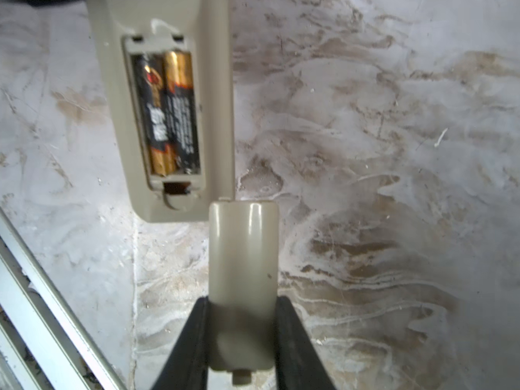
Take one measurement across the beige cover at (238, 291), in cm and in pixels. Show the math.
Actual size ≈ 2.3 cm
Edge pixels: (208, 291), (277, 293)
Apparent size = √((277 - 208)² + (293 - 291)²) = 69 px
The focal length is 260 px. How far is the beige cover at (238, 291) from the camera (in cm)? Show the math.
Depth = focal length × actual size / apparent size = 260 × 2.3 / 69 = 8.7 cm
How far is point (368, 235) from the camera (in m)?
0.205
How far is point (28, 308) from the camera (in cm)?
21.6
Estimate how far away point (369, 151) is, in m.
0.216
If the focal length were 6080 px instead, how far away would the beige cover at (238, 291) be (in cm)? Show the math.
Depth = focal length × actual size / apparent size = 6080 × 2.3 / 69 = 202.7 cm
